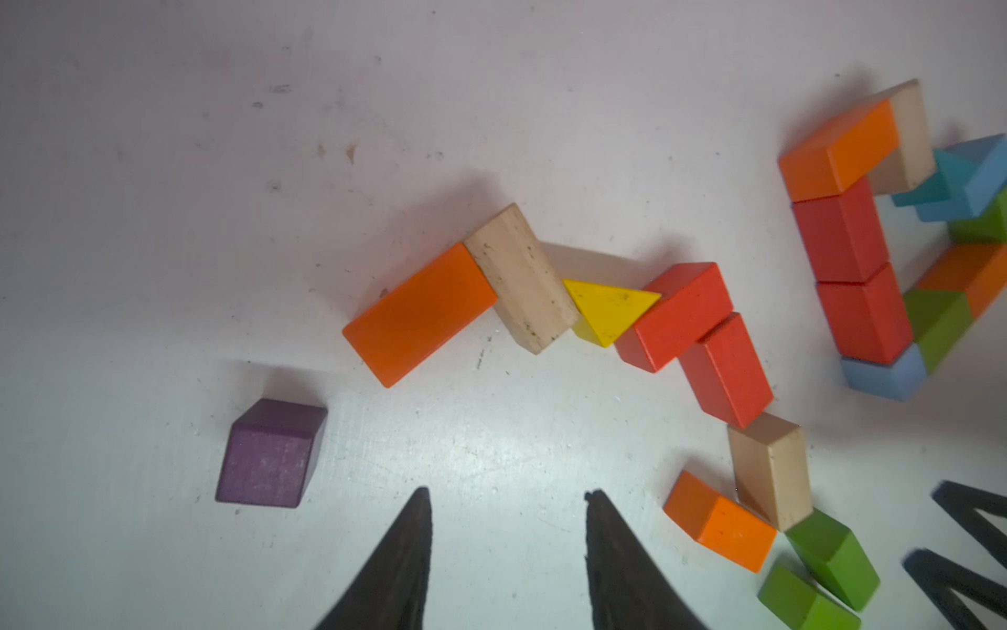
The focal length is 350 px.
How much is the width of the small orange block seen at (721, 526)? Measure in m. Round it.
~0.03 m.
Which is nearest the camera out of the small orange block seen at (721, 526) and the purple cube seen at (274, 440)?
The purple cube.
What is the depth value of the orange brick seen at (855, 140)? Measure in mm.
~208 mm.
